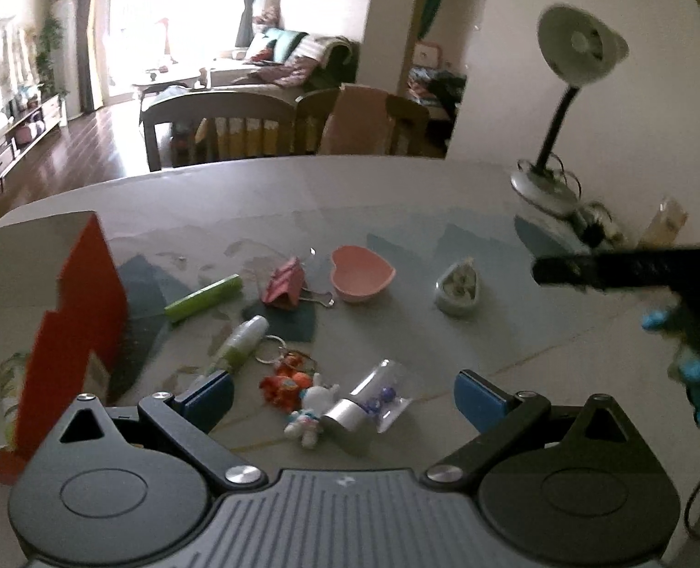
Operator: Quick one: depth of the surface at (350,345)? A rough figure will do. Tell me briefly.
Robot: Its depth is about 31 centimeters.
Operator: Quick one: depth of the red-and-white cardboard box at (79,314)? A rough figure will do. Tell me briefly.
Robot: Its depth is about 19 centimeters.
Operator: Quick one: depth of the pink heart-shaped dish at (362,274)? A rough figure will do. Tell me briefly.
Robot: Its depth is about 36 centimeters.
